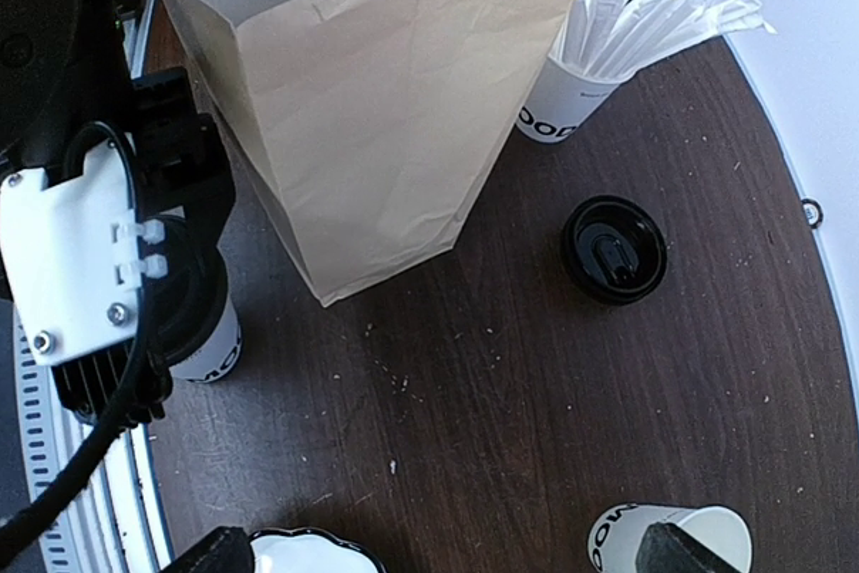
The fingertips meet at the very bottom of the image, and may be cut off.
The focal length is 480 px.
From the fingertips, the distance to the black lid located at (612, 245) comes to 13.3 inches.
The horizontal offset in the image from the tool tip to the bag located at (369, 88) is 0.9 inches left.
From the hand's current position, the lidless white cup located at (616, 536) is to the right.
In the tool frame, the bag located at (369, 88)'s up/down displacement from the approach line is 3.7 inches up.
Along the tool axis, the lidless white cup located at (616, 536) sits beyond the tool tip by 5.7 inches.
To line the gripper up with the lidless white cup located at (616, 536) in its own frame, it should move 4.8 inches right and 7.0 inches down.
